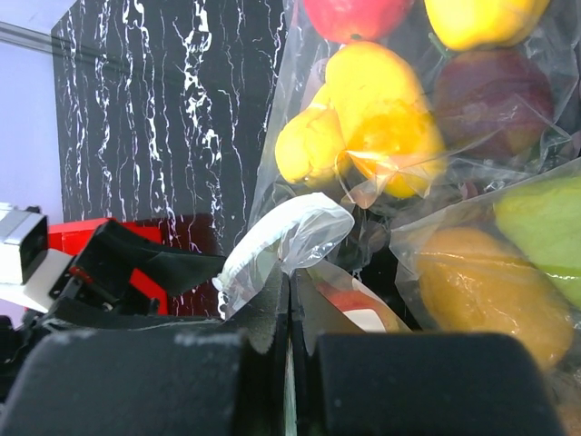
does pixel (59, 312) sit closer to the lens than pixel (100, 278) does
=> Yes.
What's the camera-distance offset of pixel (336, 118) beyond pixel (379, 327)?
=> About 81 millimeters.
Could you estimate how far pixel (355, 269) is from the camera?
=> About 289 millimeters.
What's the length of the vector from pixel (336, 118) to pixel (355, 269)?
=> About 120 millimeters.
Farther one, pixel (560, 19) or pixel (316, 113)?
=> Pixel (316, 113).
